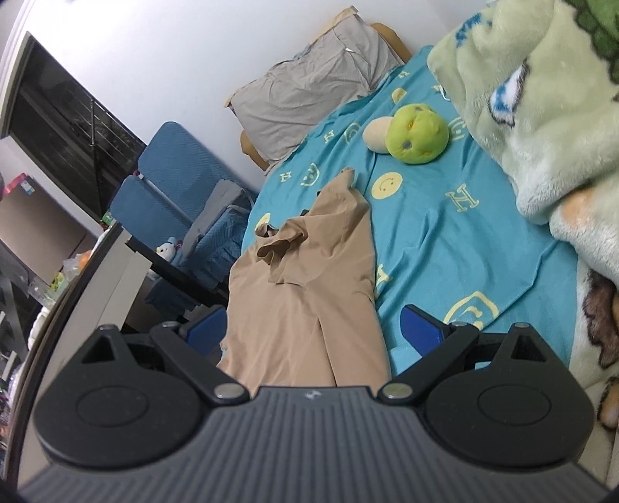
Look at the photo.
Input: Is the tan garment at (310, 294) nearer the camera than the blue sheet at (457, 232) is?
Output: no
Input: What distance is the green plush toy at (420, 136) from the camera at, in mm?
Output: I'd say 453 millimetres.
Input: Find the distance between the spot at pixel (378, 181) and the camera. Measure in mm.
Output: The spot at pixel (378, 181) sits about 534 millimetres away.
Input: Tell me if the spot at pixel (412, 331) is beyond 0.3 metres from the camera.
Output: no
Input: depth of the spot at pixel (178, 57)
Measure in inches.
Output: 40.8 inches or so.
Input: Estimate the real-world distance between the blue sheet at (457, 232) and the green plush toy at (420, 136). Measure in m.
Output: Estimated: 0.201 metres.
